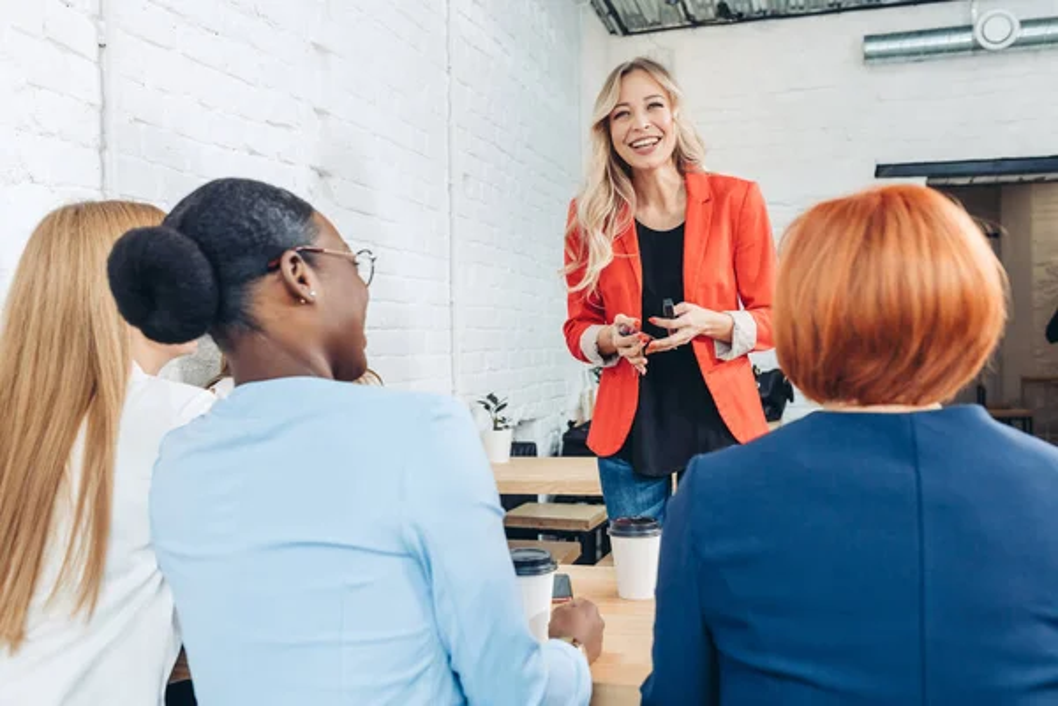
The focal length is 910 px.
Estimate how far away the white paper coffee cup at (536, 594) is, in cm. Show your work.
Opposite edges: (526, 548), (547, 639)
Actual size ≈ 12.1 cm
Size in the image = √((547 − 526)² + (639 − 548)²) = 93 px
Depth = focal length × actual size ÷ size in the image = 910 × 12.1 ÷ 93 = 118.4 cm
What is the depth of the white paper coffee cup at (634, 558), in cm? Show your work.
Opposite edges: (634, 516), (634, 599)
Actual size ≈ 12.8 cm
Size in the image = 599 − 516 = 83 px
Depth = focal length × actual size ÷ size in the image = 910 × 12.8 ÷ 83 = 140.3 cm
